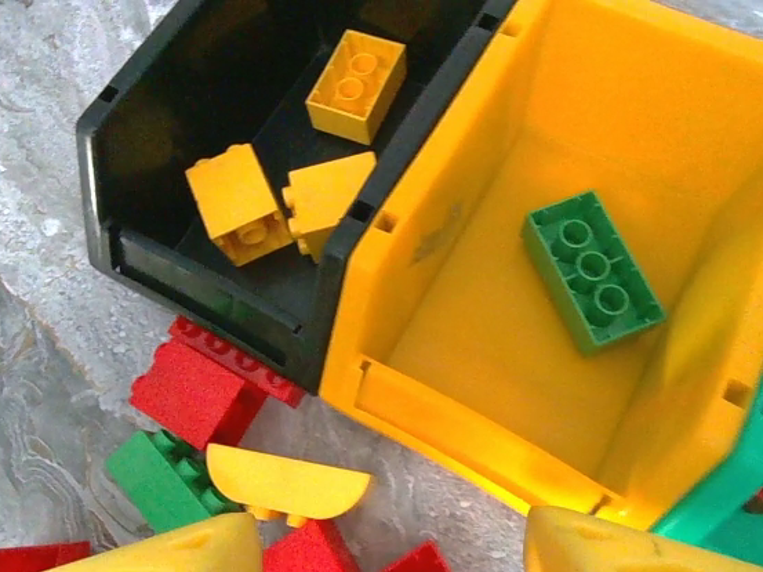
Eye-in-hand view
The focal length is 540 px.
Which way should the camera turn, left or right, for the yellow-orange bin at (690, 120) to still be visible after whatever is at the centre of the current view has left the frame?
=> Right.
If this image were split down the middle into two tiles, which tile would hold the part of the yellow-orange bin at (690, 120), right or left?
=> Right.
